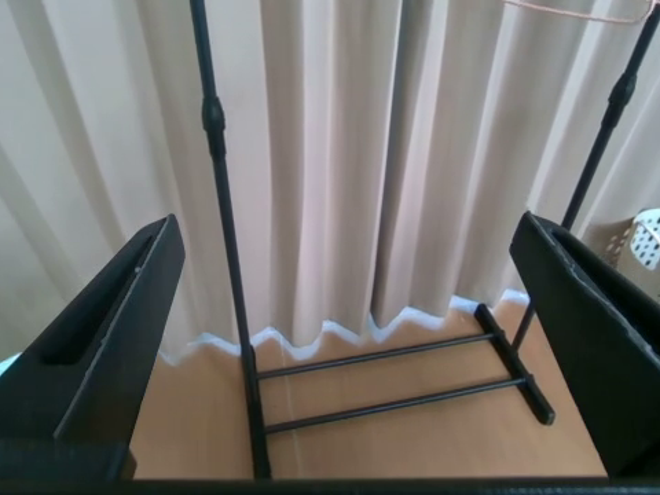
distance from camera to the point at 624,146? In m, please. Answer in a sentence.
From where the picture was taken, the point at 624,146 is about 1.17 meters away.

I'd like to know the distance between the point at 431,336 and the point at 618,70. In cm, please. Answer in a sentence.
The real-world distance between the point at 431,336 and the point at 618,70 is approximately 87 centimeters.

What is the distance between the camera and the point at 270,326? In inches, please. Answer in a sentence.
The range from the camera to the point at 270,326 is 55 inches.

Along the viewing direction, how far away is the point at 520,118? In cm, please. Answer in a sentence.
The z-distance from the camera to the point at 520,118 is 110 centimeters.

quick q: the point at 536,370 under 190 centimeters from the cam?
yes

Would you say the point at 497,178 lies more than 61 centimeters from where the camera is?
yes

